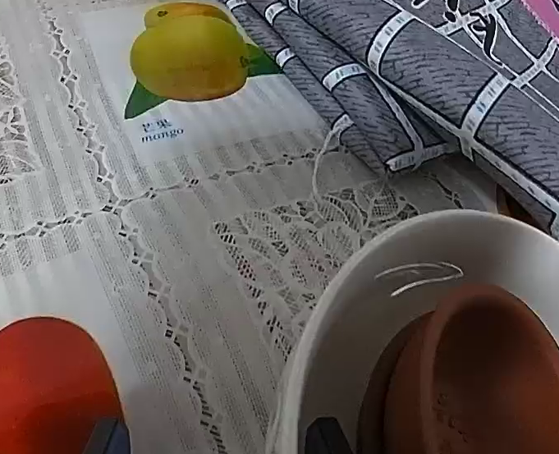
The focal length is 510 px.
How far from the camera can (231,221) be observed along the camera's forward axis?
0.566 ft

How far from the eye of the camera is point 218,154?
0.620 ft

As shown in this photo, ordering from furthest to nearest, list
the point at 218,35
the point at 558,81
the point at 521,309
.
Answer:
the point at 558,81 → the point at 218,35 → the point at 521,309

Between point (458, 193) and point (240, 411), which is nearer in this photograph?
point (240, 411)

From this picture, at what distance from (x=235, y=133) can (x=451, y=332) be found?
0.382ft

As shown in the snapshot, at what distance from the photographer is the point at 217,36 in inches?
8.78

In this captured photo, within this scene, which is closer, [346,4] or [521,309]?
[521,309]

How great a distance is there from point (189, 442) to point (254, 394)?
24 millimetres

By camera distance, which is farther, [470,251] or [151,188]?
[151,188]

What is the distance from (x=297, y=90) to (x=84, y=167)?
0.331 ft

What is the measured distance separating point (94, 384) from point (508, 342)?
0.380ft

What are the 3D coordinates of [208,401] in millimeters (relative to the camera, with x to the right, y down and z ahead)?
(-20, 50, 136)

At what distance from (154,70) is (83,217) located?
8.0 centimetres

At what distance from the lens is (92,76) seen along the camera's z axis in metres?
0.20

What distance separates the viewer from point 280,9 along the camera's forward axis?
204 millimetres

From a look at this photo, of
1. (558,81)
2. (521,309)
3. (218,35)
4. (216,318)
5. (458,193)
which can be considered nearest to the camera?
(521,309)

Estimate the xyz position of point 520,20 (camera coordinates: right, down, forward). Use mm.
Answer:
(147, -128, 264)

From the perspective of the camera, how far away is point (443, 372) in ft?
0.42

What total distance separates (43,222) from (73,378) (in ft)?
0.18

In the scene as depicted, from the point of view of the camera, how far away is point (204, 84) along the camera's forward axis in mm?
209

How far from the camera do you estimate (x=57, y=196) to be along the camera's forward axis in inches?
6.33

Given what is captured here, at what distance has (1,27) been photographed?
0.20m

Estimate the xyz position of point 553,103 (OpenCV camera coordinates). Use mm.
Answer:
(142, -68, 229)
